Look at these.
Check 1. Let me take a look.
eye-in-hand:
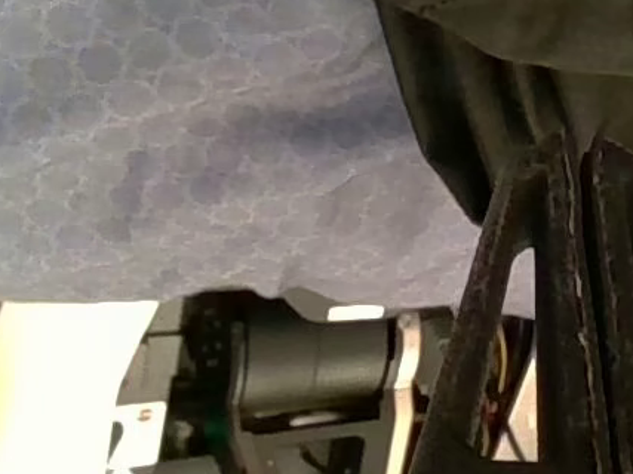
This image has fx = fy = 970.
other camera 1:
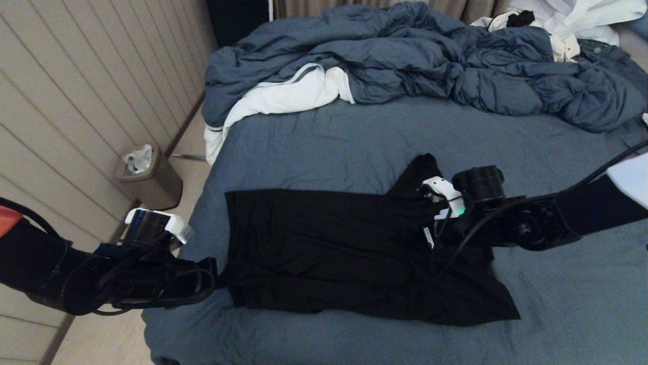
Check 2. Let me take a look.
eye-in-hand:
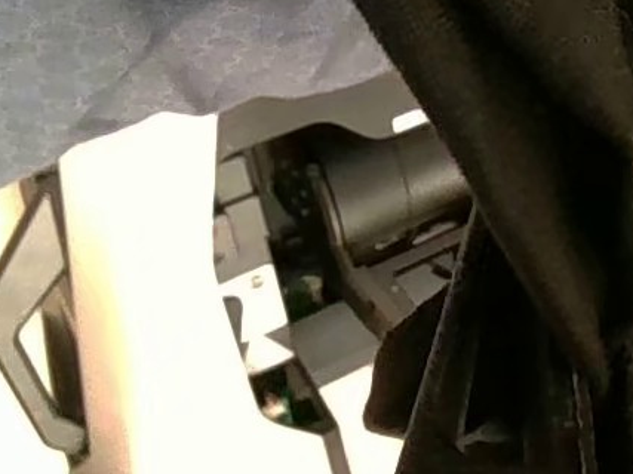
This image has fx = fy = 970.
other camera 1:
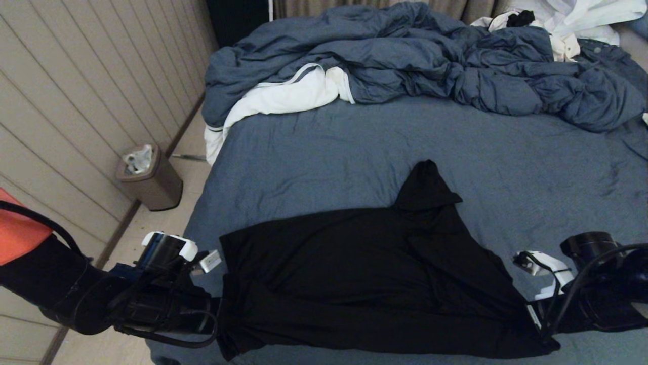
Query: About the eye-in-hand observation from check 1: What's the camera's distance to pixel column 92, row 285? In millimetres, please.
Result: Roughly 224 mm
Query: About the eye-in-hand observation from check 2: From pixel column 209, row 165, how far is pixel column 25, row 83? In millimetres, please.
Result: Roughly 442 mm
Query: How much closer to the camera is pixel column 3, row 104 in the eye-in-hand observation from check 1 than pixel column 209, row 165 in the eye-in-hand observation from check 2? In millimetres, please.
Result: 435 mm
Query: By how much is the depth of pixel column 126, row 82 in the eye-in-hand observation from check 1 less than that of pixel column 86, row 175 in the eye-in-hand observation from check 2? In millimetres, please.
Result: 415 mm
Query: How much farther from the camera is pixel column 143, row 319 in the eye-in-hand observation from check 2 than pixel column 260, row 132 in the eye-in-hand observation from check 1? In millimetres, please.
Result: 454 mm
